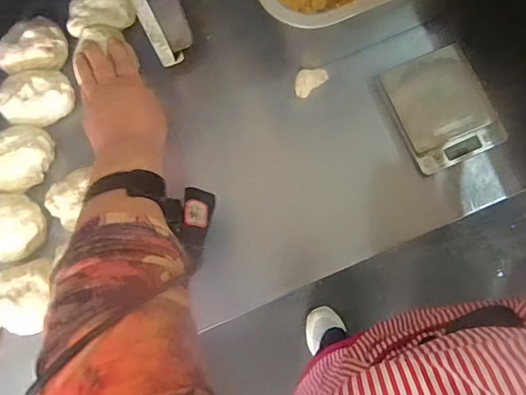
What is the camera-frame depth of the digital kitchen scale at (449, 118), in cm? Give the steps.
Edges: (417, 57), (466, 160)
Actual size across the line of sight ≈ 12.6 cm
Size in the image = √((466 - 417)² + (160 - 57)²) = 114 px
Focal length ≈ 480 px
Distance = focal length · actual size / size in the image = 480 · 12.6 / 114 = 53.1 cm
